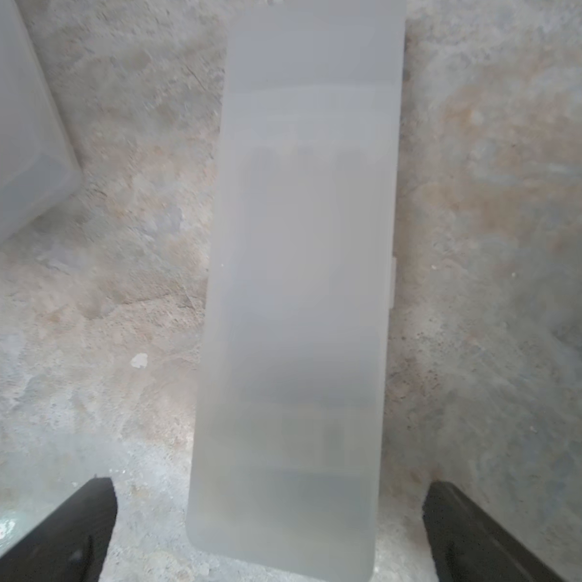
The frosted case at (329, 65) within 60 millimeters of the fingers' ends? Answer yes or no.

no

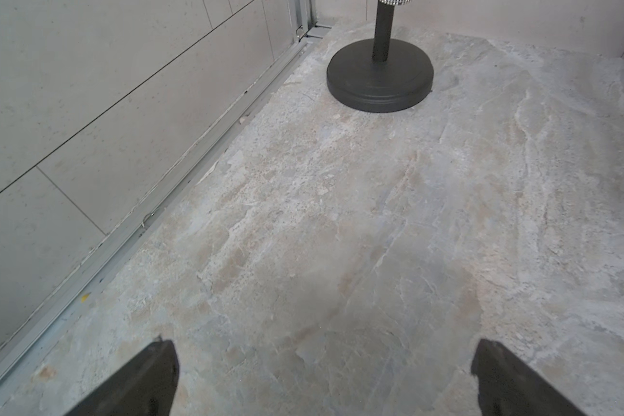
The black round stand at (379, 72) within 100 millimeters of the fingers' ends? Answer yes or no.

no

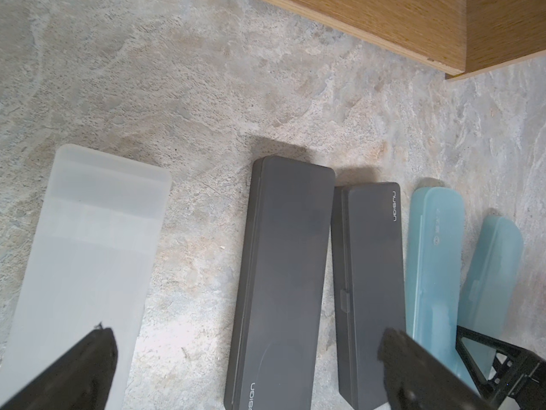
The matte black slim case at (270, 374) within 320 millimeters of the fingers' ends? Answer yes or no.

yes

